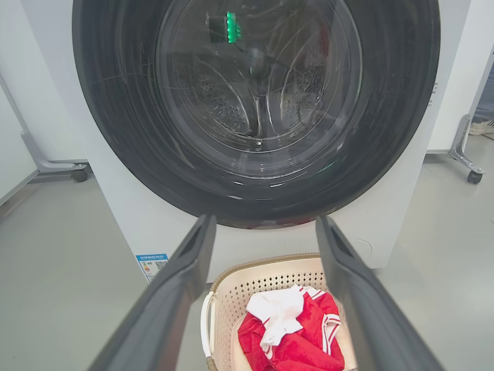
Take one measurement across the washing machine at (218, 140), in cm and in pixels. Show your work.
Actual span: about 53.5 cm
Edge pixels: (82, 140), (427, 140)
Apparent span = 427 - 82 = 345 px
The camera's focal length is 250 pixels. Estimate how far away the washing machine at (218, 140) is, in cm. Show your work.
Distance from the camera = focal length * actual span / apparent span = 250 * 53.5 / 345 = 38.8 cm
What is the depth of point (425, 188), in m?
0.899
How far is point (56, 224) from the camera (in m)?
0.772
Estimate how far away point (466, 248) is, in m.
0.676
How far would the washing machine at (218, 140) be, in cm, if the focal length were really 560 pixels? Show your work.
Distance from the camera = focal length * actual span / apparent span = 560 * 53.5 / 345 = 86.8 cm
